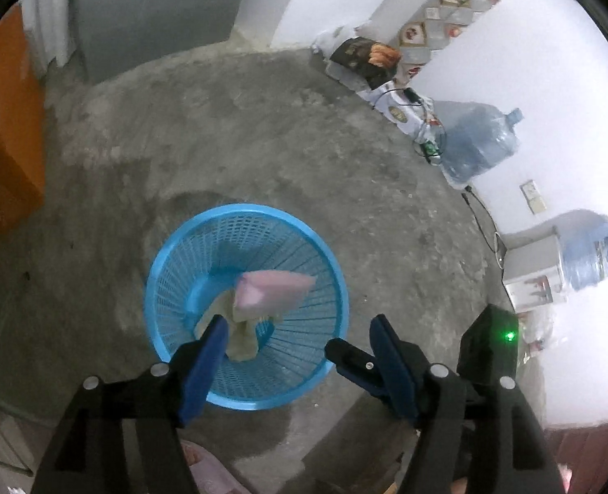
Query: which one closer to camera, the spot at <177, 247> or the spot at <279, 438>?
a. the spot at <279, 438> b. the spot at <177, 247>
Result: b
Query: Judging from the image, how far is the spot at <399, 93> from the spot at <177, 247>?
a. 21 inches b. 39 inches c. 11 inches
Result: b
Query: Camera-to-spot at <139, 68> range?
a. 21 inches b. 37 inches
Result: a
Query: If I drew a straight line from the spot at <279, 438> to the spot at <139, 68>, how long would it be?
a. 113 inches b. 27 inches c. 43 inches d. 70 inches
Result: c
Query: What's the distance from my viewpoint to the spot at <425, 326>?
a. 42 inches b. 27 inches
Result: b
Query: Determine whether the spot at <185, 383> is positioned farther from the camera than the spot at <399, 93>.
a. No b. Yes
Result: a
